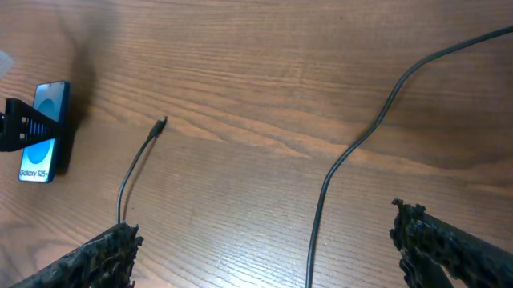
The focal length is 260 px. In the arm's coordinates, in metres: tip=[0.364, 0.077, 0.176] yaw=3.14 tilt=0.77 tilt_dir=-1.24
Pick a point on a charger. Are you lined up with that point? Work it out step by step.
Charger: pixel (325, 186)
Where the gripper would land if lowered straight down: (310, 226)
Error right in the image ≈ 0.017 m
Error up in the image ≈ 0.039 m
Image right, in the arm's axes = (cos(yaw), sin(yaw)) = (cos(3.14), sin(3.14)) = (-1.000, 0.002)
Image up, in the arm's axes = (-sin(yaw), cos(yaw)) = (-0.002, -1.000)
Move = error right · image right + error up · image up = 0.017 · (-1.000, 0.002) + 0.039 · (-0.002, -1.000) = (-0.017, -0.039) m
New position = tip + move = (0.364, 0.077) + (-0.017, -0.039) = (0.347, 0.038) m
Length of the move = √((-0.017)² + (-0.039)²) = 0.043 m
Lined up (within 0.02 m)? 0.043 ≥ 0.02, so no
